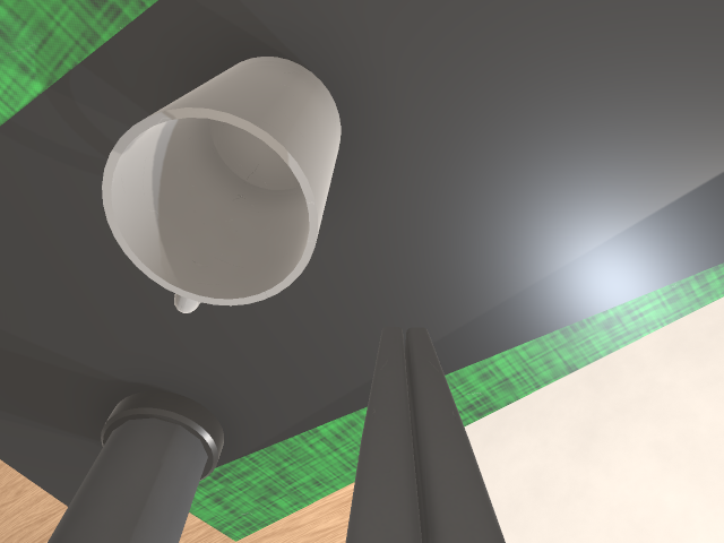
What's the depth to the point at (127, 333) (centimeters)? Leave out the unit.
34.1
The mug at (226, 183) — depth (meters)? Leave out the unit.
0.260
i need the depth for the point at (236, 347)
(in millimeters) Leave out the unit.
345
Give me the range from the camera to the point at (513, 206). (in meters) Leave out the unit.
0.283
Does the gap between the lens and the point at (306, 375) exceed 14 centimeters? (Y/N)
Y
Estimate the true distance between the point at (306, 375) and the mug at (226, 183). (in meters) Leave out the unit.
0.159
